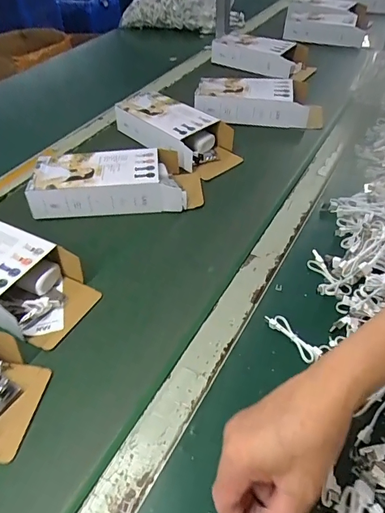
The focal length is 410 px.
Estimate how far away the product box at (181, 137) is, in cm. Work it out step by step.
Edges: (119, 102), (216, 160)
Physical size ≈ 20.6 cm
Apparent size = sqrt((216 - 119)^2 + (160 - 102)^2) = 113 px
Distance = focal length * physical size / apparent size = 410 * 20.6 / 113 = 74.7 cm
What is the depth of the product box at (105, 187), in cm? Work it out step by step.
Edges: (24, 193), (180, 185)
Physical size ≈ 24.3 cm
Apparent size = sqrt((180 - 24)^2 + (193 - 185)^2) = 156 px
Distance = focal length * physical size / apparent size = 410 * 24.3 / 156 = 63.9 cm
